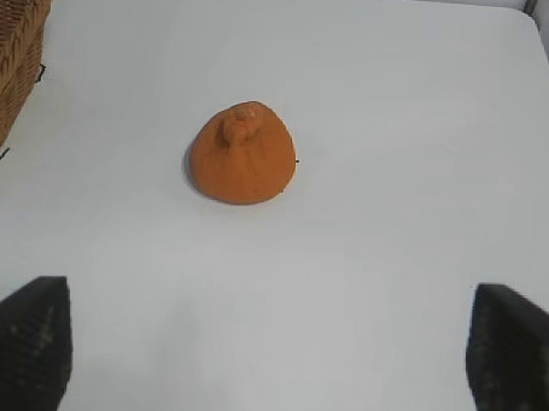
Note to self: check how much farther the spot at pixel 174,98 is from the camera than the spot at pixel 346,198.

about 7.2 centimeters

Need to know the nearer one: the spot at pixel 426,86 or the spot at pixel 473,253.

the spot at pixel 473,253

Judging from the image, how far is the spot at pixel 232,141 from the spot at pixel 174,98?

about 13.0 centimeters

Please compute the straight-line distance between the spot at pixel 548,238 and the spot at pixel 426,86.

about 18.0 centimeters

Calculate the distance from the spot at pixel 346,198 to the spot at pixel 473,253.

about 9.9 centimeters

